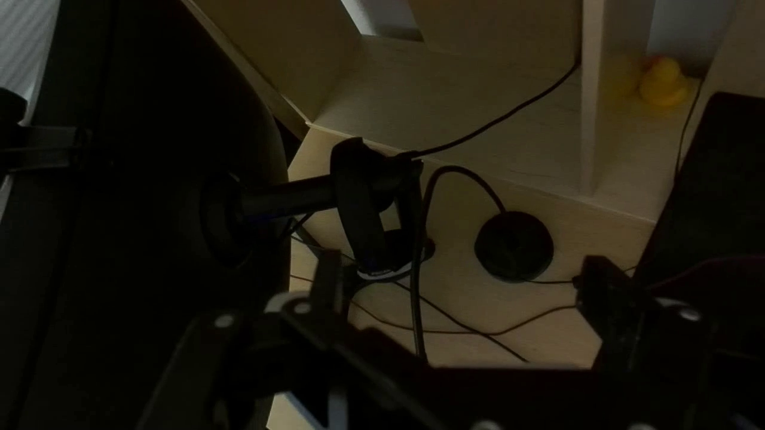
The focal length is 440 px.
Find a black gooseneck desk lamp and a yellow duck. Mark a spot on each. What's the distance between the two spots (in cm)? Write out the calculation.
Black gooseneck desk lamp: at (514, 246), depth ≈ 71.6 cm
Yellow duck: at (664, 84), depth ≈ 69.5 cm
Difference in the image plane ≈ 34.7 cm
Depth difference = 71.6 - 69.5 = 2.1 cm
Total distance = √(difference in the image plane² + depth difference²) = √(34.7² + 2.1²) = 34.8 cm
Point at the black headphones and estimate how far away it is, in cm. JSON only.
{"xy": [361, 221], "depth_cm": 53.0}
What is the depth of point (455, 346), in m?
0.71
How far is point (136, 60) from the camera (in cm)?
48.8
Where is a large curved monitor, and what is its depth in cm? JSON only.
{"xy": [149, 150], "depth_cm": 46.6}
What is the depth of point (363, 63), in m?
1.02
